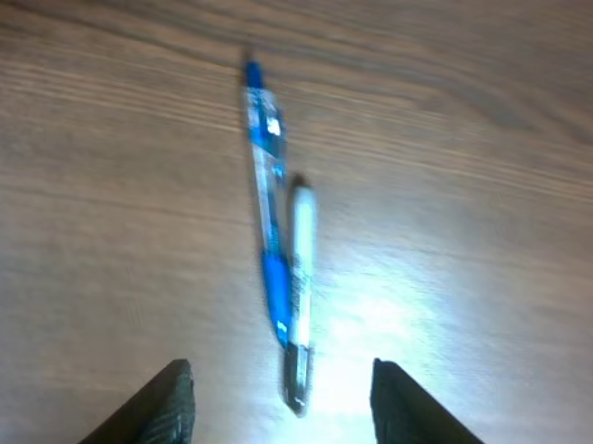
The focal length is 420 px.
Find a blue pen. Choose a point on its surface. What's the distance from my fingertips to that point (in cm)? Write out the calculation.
Where the fingertips would meet: at (283, 380), depth ≈ 9.5 cm
Blue pen: at (267, 134), depth ≈ 19.4 cm
Forward = object depth - fingertip depth = 19.4 - 9.5 = 9.9 cm
Right of the fingertips ≈ -0.8 cm
Down from the fingertips ≈ -7.9 cm
Distance = √(forward² + right² + down²) = √(9.9² + (-0.8)² + (-7.9)²) = 12.7 cm
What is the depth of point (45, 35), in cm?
17.1
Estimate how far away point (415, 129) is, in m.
0.21
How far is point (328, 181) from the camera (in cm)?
20.9
